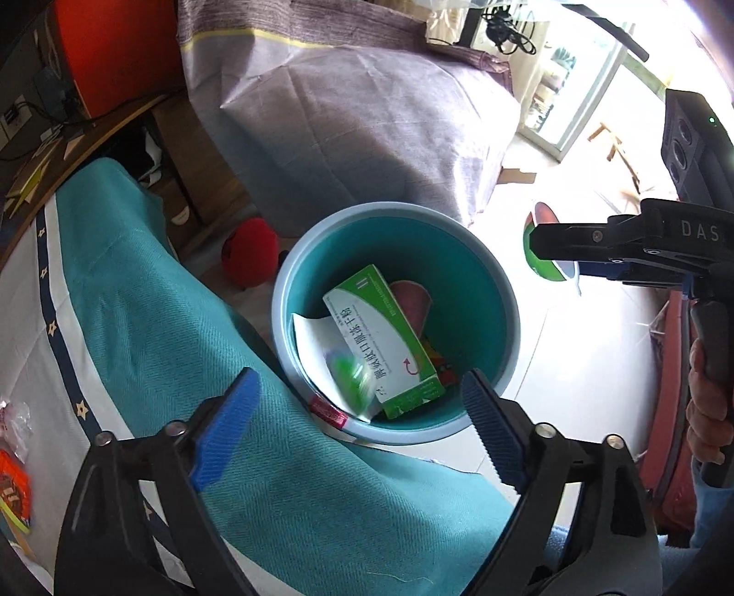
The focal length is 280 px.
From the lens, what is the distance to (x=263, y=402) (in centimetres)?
15.0

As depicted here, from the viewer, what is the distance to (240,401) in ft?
0.306

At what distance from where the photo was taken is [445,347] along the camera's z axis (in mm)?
353

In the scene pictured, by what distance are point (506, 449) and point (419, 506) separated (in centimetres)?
10.9

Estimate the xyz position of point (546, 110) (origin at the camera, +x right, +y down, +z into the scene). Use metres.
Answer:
(1.061, -1.060, 1.062)

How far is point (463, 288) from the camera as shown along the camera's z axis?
31.8cm

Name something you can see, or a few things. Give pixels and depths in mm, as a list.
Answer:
- teal bin (395, 213): 286 mm
- green medicine box (381, 339): 299 mm
- red ball (250, 257): 598 mm
- blurred purple-and-green egg packet (349, 374): 293 mm

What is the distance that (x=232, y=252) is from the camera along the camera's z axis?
0.583 metres

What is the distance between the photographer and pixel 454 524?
0.137m

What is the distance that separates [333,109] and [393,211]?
0.518 ft

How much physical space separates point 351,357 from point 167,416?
0.674ft

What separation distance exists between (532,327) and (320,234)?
0.729 m

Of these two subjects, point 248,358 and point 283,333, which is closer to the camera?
point 248,358

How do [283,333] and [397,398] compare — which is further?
[397,398]

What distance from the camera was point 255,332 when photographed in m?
0.262

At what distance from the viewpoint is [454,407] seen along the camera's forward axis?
0.240 metres

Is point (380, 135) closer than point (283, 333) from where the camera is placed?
No

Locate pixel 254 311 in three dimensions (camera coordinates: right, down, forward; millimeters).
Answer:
(-249, 34, 639)
